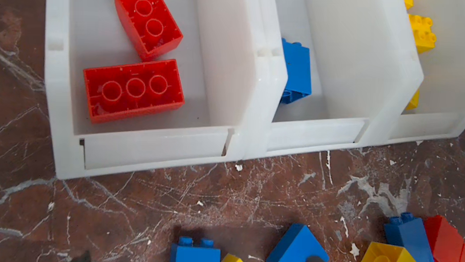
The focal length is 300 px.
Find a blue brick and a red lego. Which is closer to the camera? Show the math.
Blue brick: pixel (405, 229), depth ≈ 26.7 cm
Red lego: pixel (146, 18), depth ≈ 22.0 cm
Compare the depths: 22.0 < 26.7
Closer: red lego
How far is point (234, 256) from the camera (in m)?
0.224
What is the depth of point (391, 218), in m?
0.275
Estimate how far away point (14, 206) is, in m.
0.185
